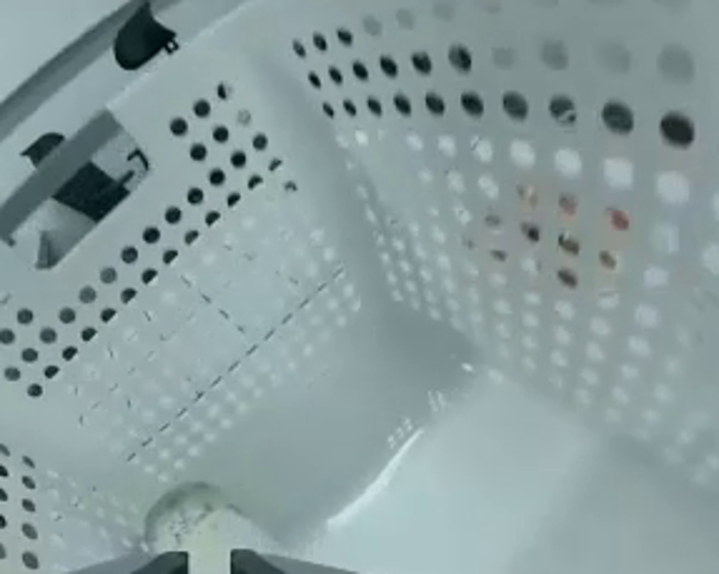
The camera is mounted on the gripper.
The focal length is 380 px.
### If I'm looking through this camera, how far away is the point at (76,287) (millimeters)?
The camera is 152 millimeters from the point at (76,287).

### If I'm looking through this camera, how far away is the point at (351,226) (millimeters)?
The camera is 245 millimeters from the point at (351,226).

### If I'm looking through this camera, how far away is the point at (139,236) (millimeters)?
The camera is 169 millimeters from the point at (139,236).

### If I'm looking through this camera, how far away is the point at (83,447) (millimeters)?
The camera is 167 millimeters from the point at (83,447).

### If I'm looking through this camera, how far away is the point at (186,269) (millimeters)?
The camera is 192 millimeters from the point at (186,269).

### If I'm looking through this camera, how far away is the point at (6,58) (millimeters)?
The camera is 1448 millimeters from the point at (6,58).

